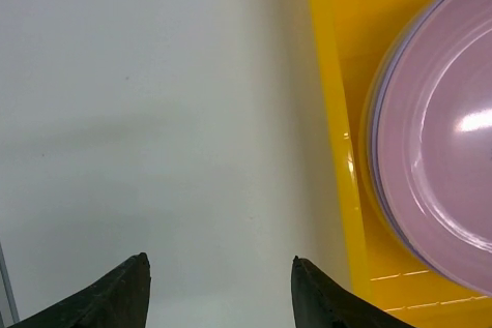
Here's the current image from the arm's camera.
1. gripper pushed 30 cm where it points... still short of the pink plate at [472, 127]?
no
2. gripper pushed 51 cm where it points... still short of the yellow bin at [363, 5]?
no
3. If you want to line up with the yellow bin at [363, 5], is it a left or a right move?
right
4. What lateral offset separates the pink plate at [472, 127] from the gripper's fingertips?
14.6 cm right
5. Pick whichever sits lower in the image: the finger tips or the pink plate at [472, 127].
the finger tips
